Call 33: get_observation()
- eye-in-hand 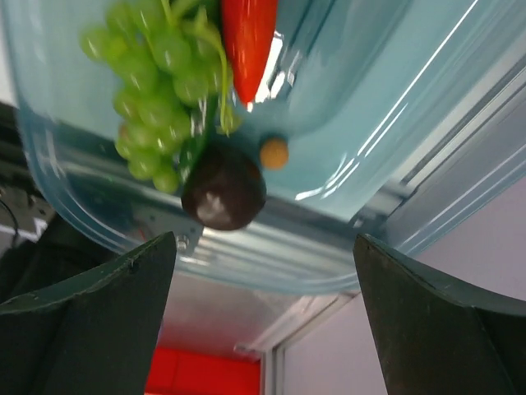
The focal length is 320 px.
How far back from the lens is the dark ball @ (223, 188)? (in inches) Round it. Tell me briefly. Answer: The depth is 9 inches.
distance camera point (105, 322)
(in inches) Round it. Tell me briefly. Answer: Point (105, 322) sits about 3 inches away.
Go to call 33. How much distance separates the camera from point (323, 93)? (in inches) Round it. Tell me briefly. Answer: 9 inches from the camera.
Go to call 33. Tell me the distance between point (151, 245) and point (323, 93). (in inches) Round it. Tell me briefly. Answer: Close to 7 inches.
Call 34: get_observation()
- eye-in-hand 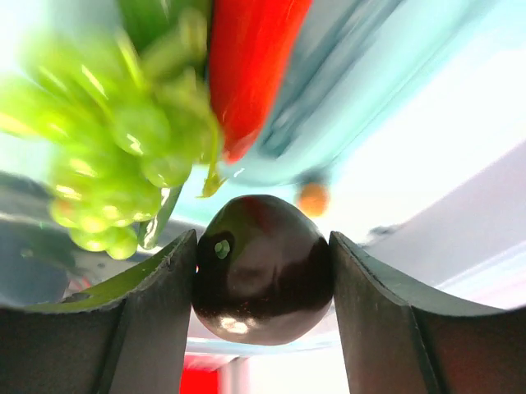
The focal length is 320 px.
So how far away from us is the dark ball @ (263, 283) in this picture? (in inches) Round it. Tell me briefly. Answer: Approximately 5 inches.
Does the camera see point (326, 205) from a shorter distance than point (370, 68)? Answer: No
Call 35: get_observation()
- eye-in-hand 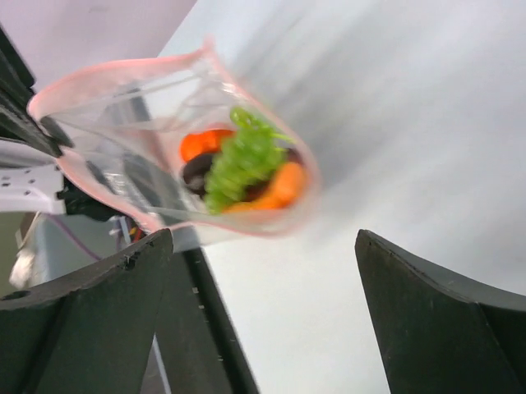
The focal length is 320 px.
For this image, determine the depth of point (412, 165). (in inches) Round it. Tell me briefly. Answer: Around 13 inches.
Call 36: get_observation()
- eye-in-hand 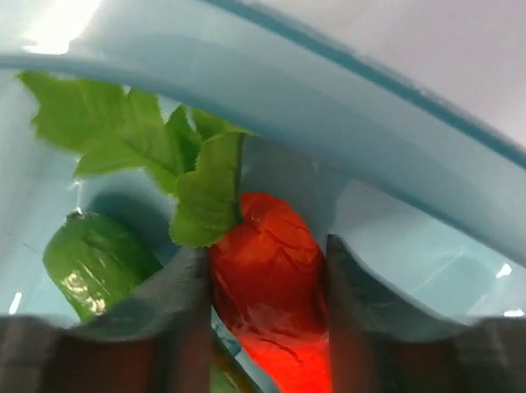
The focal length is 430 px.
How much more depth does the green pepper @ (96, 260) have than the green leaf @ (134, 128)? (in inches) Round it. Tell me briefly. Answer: My estimate is 1 inch.
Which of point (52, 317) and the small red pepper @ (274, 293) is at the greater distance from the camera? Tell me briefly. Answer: The farther one is point (52, 317).
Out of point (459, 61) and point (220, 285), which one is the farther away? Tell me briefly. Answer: Point (459, 61).
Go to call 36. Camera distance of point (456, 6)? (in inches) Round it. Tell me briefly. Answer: About 4 inches.
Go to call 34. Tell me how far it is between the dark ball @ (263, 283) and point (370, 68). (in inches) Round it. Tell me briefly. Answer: Approximately 4 inches.
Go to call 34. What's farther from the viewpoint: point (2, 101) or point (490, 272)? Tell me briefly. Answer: I think point (490, 272).
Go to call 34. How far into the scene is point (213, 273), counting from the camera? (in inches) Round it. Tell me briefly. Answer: 5 inches from the camera.
